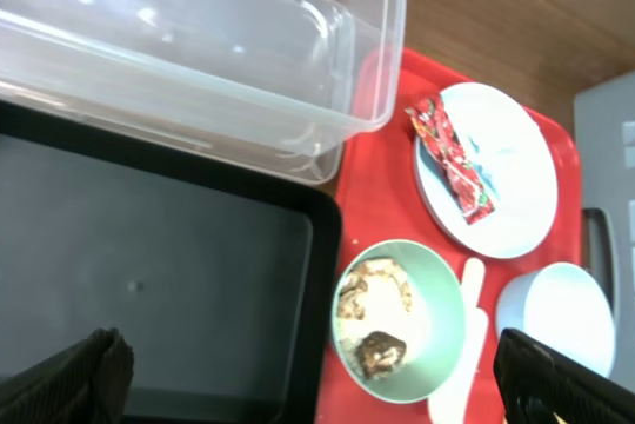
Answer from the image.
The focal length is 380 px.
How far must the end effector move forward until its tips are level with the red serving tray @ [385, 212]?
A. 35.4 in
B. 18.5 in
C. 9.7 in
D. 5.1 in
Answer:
C
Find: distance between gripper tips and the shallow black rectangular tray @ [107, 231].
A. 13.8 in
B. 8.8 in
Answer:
B
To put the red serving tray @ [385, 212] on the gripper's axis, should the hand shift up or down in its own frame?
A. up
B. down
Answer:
B
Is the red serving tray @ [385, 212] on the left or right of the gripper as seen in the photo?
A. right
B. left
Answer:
A
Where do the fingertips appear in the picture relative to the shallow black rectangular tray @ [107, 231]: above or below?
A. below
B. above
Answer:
A
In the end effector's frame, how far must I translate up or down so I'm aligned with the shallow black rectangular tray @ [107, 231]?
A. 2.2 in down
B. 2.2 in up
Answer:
A
